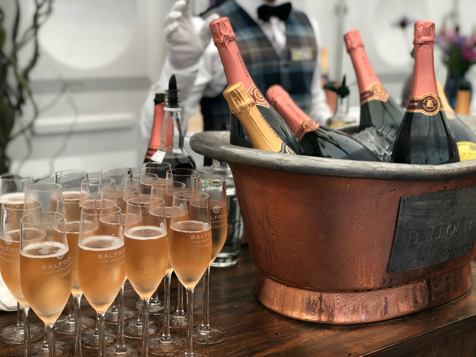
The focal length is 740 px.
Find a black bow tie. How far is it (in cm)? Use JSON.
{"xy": [274, 12], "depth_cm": 228.9}
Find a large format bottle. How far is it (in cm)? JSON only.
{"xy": [424, 111], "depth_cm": 113.8}
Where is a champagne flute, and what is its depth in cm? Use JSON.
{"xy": [216, 244], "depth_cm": 102.5}
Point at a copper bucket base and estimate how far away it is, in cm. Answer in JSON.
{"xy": [361, 300], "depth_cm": 103.4}
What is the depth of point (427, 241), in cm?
102.4
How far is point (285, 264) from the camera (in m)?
1.028
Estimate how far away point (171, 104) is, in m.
1.207
